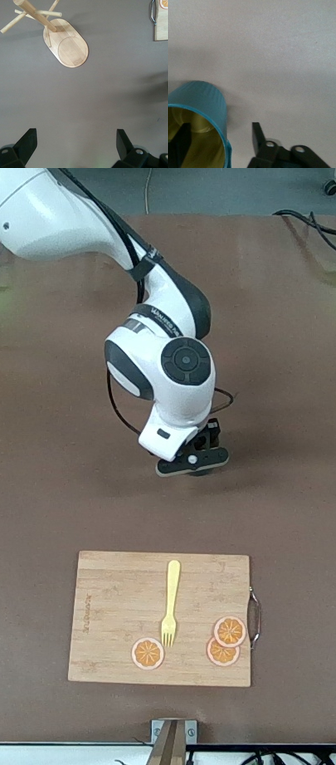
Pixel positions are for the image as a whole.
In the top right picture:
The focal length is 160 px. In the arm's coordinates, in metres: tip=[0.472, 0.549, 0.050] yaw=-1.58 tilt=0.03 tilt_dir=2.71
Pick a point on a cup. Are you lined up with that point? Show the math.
Cup: pixel (196, 108)
Going straight down, the gripper lands at: (223, 112)
Gap right in the picture ≈ -0.017 m
Gap up in the picture ≈ 0.036 m
Picture right, in the arm's axes = (cos(yaw), sin(yaw)) = (cos(-1.58), sin(-1.58)) = (-0.009, -1.000)
Picture up, in the arm's axes = (-sin(yaw), cos(yaw)) = (1.000, -0.009)
Move = gap right × picture right + gap up × picture up = -0.017 × (-0.009, -1.000) + 0.036 × (1.000, -0.009) = (0.036, 0.017) m
Goal = tip + move = (0.472, 0.549) + (0.036, 0.017) = (0.508, 0.566) m
Length of the move = √(0.036² + 0.017²) = 0.040 m
Lined up (within 0.02 m)? 0.040 ≥ 0.02, so no
